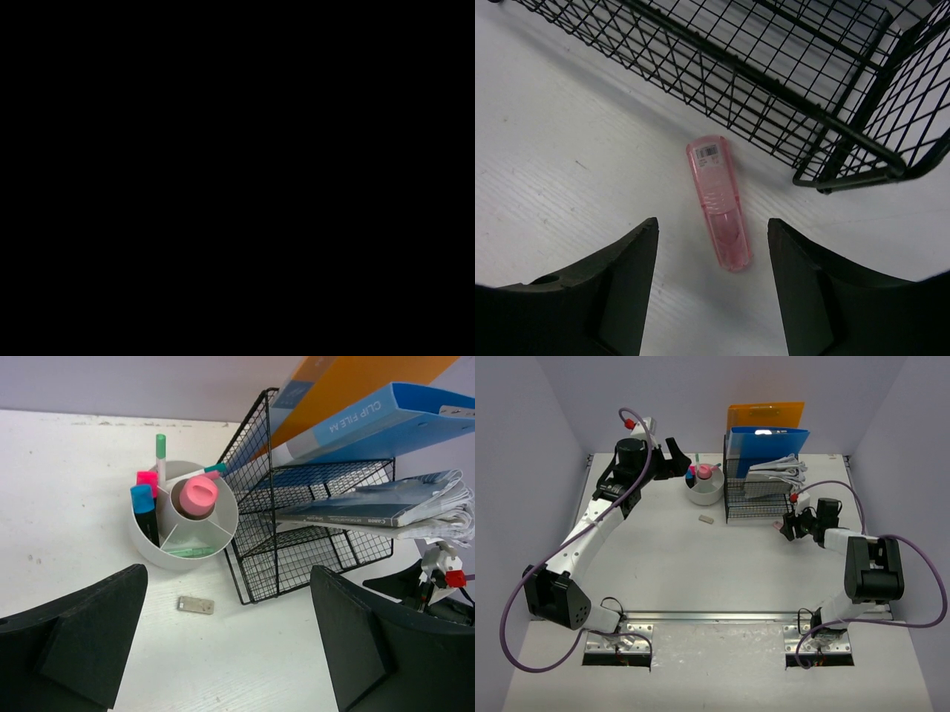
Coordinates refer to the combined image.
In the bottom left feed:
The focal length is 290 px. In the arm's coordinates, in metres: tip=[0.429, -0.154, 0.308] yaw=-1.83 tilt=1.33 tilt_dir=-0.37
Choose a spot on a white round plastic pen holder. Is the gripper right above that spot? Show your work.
White round plastic pen holder: pixel (185, 530)
Spot straight below the gripper: (146, 630)
Error right in the picture ≈ 0.027 m
Error up in the picture ≈ 0.125 m
Picture right, in the arm's axes = (cos(yaw), sin(yaw)) = (cos(-1.83), sin(-1.83)) = (-0.256, -0.967)
Picture up, in the arm's axes = (-sin(yaw), cos(yaw)) = (0.967, -0.256)
Move = error right × picture right + error up × picture up = 0.027 × (-0.256, -0.967) + 0.125 × (0.967, -0.256) = (0.114, -0.058) m
New position = tip + move = (0.429, -0.154) + (0.114, -0.058) = (0.543, -0.212) m
Distance to move = √(0.114² + (-0.058)²) = 0.128 m
Lined up (within 0.02 m)? 0.128 ≥ 0.02, so no
